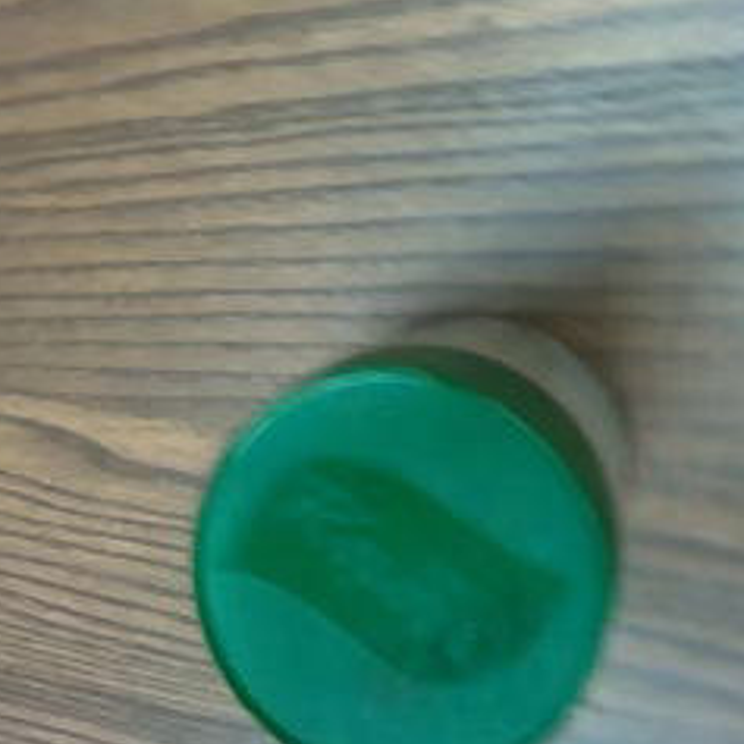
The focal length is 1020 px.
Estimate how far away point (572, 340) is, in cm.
22.9
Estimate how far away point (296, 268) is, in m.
0.24
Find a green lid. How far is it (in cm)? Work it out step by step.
Position in the image: (406, 519)
Endpoints: (196, 566), (610, 566)
Apparent span = 610 − 196 = 414 px
True span ≈ 6.0 cm
Distance = focal length × true span ÷ apparent span = 1020 × 6.0 ÷ 414 = 14.8 cm
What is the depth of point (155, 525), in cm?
25.6
